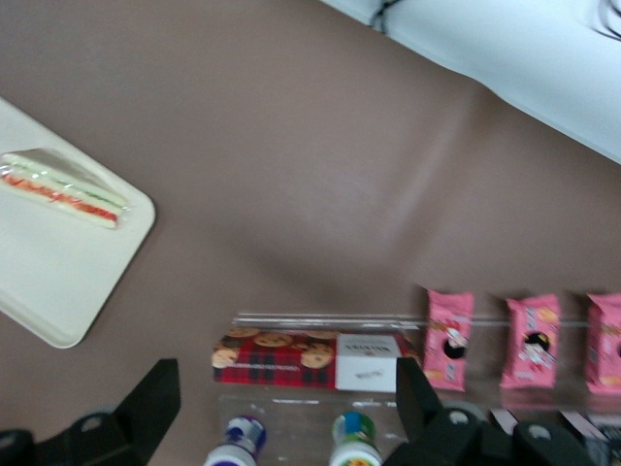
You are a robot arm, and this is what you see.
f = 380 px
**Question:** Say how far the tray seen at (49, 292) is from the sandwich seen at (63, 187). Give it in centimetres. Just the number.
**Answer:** 16.1

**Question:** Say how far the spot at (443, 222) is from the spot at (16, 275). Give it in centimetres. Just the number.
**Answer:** 64.1

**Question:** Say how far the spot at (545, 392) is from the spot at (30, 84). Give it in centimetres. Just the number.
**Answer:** 84.6

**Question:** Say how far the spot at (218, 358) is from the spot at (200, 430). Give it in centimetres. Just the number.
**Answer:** 19.7

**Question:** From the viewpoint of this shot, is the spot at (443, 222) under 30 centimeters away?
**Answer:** no

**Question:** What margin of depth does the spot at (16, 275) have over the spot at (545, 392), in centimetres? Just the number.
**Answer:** 9.4

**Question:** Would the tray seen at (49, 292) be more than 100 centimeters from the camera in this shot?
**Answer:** no

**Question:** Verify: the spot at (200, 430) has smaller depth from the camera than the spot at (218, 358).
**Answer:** no

